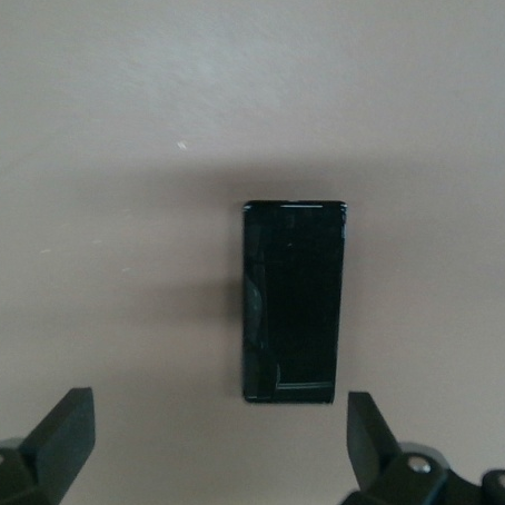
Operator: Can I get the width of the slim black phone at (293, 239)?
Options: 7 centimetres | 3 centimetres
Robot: 7 centimetres
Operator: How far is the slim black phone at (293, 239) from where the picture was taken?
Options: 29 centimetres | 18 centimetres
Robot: 29 centimetres
